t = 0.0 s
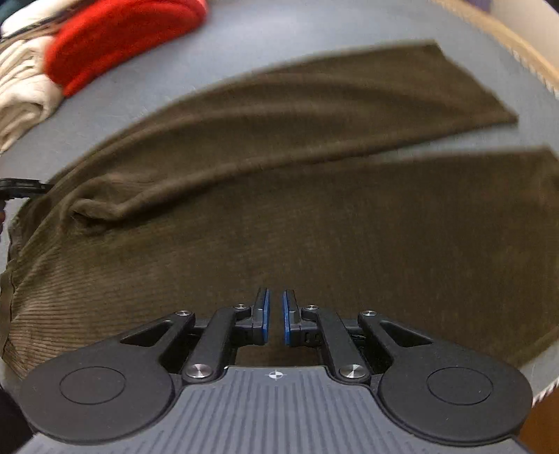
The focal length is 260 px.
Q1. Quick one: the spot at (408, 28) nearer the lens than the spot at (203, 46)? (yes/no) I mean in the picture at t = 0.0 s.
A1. yes

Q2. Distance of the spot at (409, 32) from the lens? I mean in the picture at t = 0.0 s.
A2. 40.4 centimetres

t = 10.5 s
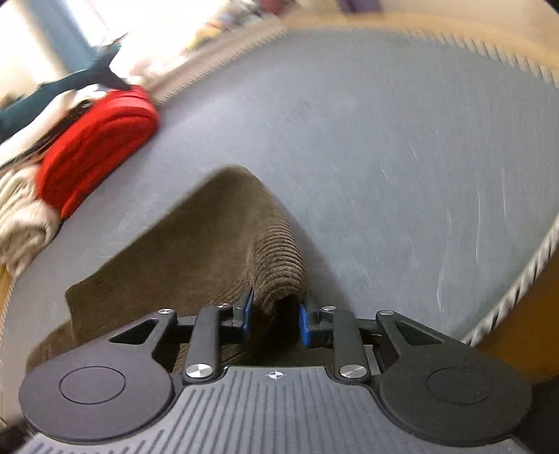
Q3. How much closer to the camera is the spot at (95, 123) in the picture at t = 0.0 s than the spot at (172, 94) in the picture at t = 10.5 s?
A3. 73.4 centimetres

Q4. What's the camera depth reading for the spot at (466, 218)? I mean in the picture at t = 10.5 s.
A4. 22.1 centimetres

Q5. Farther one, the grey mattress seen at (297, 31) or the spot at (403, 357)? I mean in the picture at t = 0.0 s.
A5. the grey mattress seen at (297, 31)

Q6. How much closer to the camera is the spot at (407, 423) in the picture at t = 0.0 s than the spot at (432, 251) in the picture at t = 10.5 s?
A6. 18.4 centimetres

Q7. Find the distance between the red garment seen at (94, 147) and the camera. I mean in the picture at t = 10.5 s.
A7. 77.3 centimetres

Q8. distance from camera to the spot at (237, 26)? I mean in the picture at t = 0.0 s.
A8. 56.0 centimetres

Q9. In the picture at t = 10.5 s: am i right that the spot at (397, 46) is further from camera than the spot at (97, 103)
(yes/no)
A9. no

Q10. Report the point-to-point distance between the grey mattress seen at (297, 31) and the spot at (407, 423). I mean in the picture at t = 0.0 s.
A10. 66.6 centimetres

